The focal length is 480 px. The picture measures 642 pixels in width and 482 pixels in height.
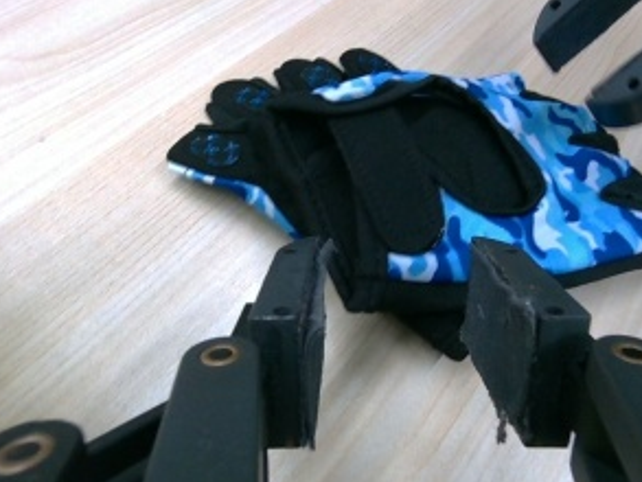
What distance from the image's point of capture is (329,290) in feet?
0.475

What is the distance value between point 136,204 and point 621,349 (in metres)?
0.141

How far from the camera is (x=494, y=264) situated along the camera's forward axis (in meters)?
0.086

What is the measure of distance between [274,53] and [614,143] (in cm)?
13.5

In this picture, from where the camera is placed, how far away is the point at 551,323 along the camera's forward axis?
6.6cm

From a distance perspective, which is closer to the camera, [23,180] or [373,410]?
[373,410]

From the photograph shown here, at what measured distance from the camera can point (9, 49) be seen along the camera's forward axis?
7.50 inches

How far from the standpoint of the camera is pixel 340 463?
12.1 centimetres

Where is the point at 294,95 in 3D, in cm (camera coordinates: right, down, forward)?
(-0.8, -4.6, 15.1)

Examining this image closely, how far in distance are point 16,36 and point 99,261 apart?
0.112 m

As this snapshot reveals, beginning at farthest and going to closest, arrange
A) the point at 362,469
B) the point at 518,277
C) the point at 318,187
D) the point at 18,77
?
1. the point at 18,77
2. the point at 318,187
3. the point at 362,469
4. the point at 518,277

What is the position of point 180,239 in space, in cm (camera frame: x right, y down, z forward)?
(-4.3, 0.0, 15.2)

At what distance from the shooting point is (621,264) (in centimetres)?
13.7

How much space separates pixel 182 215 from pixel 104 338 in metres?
0.043

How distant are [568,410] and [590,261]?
0.078 m

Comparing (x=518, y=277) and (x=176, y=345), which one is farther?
(x=176, y=345)

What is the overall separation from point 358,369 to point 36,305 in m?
0.092

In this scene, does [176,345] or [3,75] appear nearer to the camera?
[176,345]

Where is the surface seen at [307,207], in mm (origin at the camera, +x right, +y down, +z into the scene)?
(-4, -10, 139)

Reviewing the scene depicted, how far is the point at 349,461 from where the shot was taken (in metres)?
0.121

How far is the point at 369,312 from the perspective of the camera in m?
0.129

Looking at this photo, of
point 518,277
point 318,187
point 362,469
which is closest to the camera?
point 518,277

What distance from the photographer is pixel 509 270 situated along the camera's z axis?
0.082 metres
